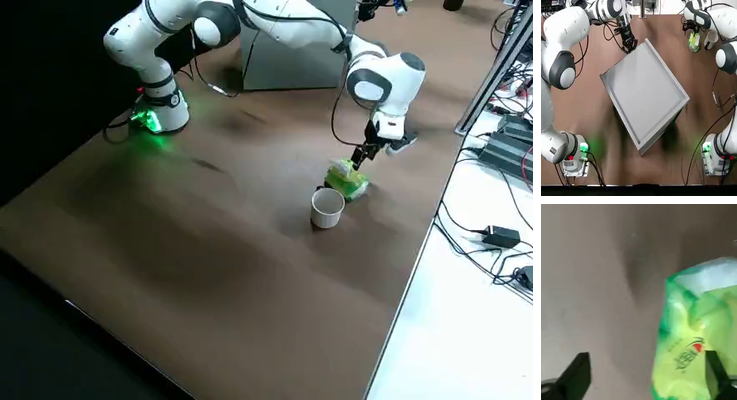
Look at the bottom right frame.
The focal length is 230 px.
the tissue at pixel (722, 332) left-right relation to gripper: Right.
